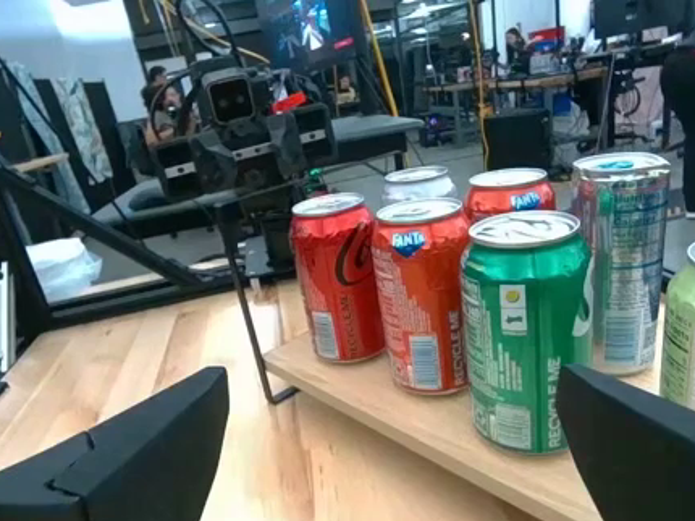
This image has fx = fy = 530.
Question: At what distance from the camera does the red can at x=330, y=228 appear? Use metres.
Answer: Approximately 0.370 metres.

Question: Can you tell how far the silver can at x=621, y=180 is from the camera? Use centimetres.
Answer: About 29.7 centimetres from the camera.

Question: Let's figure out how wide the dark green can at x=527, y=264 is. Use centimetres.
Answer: My estimate is 6.3 centimetres.

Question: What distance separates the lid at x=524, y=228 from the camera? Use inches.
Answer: I'd say 10.2 inches.

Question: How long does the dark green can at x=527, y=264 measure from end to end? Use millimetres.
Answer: It comes to about 129 millimetres.

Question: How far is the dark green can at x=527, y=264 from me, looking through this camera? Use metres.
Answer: Its depth is about 0.248 metres.

